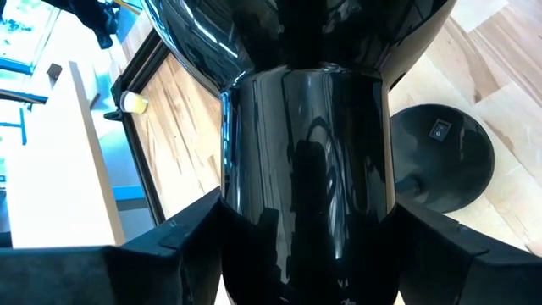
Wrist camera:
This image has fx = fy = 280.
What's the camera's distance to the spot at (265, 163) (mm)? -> 76
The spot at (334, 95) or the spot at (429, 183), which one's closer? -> spot at (334, 95)
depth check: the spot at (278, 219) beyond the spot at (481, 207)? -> No.
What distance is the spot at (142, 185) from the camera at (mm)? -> 657
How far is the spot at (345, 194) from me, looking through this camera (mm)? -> 74
